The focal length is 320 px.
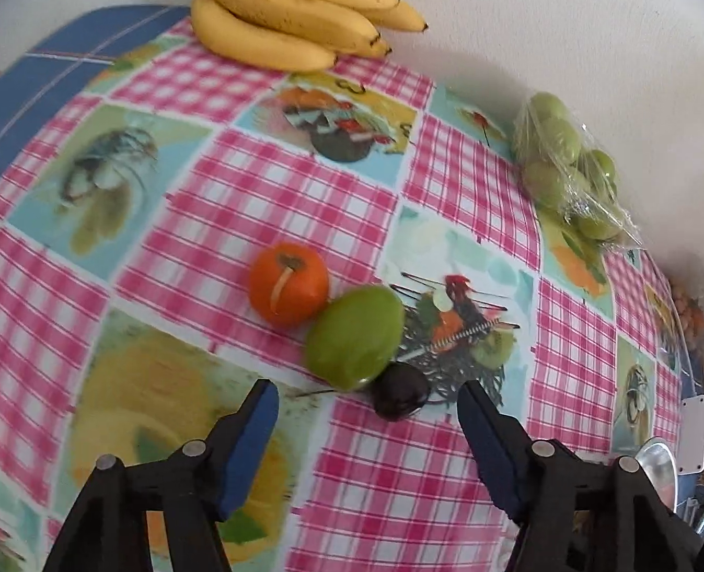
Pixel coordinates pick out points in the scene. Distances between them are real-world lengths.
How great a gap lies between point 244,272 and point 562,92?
0.372 m

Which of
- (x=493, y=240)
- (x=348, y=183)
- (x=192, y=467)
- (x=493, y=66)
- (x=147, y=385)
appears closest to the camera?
(x=192, y=467)

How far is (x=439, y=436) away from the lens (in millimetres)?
151

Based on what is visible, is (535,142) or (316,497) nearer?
(316,497)

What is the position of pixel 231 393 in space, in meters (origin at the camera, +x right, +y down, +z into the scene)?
(-0.055, 0.047, 0.132)

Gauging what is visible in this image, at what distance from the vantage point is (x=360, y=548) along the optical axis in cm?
11.7

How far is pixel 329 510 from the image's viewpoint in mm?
122

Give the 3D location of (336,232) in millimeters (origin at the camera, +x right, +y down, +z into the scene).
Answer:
(-9, -30, 179)

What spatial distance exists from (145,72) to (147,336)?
233 mm

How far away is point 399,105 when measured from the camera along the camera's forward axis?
0.253m

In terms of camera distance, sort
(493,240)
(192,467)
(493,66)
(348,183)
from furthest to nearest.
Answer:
(493,66) > (493,240) > (348,183) > (192,467)

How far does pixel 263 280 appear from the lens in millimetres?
127

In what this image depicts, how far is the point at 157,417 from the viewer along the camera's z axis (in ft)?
0.381

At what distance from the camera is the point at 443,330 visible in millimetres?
177

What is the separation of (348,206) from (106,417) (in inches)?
6.83

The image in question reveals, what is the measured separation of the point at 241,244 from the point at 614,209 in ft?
1.064

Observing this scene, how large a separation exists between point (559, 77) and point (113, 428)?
0.467 meters

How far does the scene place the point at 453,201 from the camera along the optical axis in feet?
0.712

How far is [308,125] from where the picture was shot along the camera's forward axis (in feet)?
0.673

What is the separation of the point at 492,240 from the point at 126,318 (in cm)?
23.3

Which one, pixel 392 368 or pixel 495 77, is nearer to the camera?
pixel 392 368

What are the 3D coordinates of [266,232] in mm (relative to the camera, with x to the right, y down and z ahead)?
(-46, -29, 166)

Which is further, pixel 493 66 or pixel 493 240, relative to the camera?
pixel 493 66
